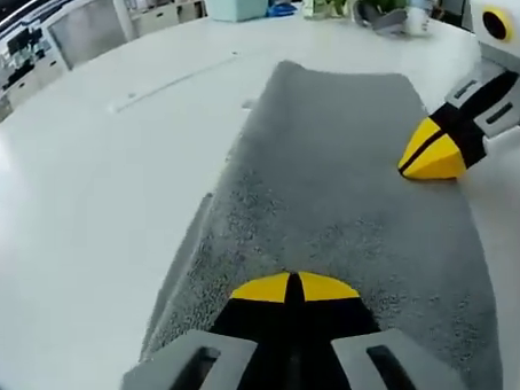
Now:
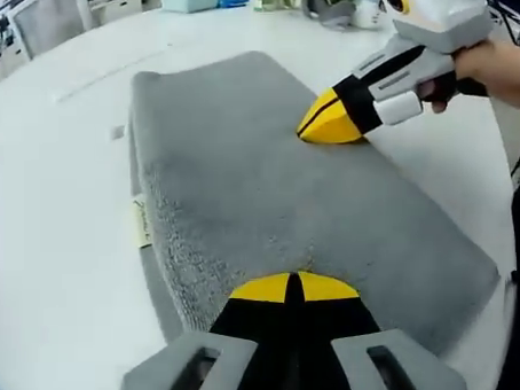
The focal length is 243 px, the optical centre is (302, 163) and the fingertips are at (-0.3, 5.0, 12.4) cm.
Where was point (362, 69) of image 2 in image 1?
[458, 96]
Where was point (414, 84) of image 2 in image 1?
[519, 118]
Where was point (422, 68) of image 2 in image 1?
out of view
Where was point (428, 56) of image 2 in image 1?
out of view
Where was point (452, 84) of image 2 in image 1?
out of view
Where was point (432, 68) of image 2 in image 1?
out of view
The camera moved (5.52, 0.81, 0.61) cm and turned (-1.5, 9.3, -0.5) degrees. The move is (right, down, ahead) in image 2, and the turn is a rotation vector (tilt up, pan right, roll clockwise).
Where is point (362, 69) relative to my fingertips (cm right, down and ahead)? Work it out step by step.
Same point in image 1: (458, 96)
Lens distortion: too large to triangulate
Depth ≈ 19.2 cm
Right of the camera ≈ 5.1 cm
Down from the camera ≈ -8.0 cm
Offset = (right, down, depth) - fingertips = (5.1, -8.0, 19.2) - (-0.3, 5.0, 12.4) = (5.4, -13.0, 6.8) cm
Between the fingers? no
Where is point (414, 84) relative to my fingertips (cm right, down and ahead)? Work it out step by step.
Same point in image 1: (519, 118)
Lens distortion: too large to triangulate
Depth ≈ 14.4 cm
Right of the camera ≈ 7.4 cm
Down from the camera ≈ -5.3 cm
Offset = (right, down, depth) - fingertips = (7.4, -5.3, 14.4) - (-0.3, 5.0, 12.4) = (7.7, -10.3, 2.0) cm
Between the fingers? no
